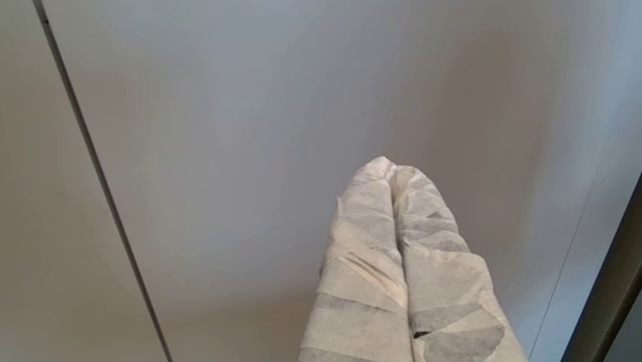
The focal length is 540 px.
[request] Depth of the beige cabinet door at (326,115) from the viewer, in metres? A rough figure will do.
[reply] 0.38 metres
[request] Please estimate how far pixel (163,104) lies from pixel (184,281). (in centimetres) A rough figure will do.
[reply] 16 centimetres
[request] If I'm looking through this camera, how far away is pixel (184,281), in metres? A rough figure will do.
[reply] 0.43 metres
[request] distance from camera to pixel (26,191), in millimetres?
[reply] 341 millimetres
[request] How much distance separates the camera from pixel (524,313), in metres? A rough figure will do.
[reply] 0.65 metres
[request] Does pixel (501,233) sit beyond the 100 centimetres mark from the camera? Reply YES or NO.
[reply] NO
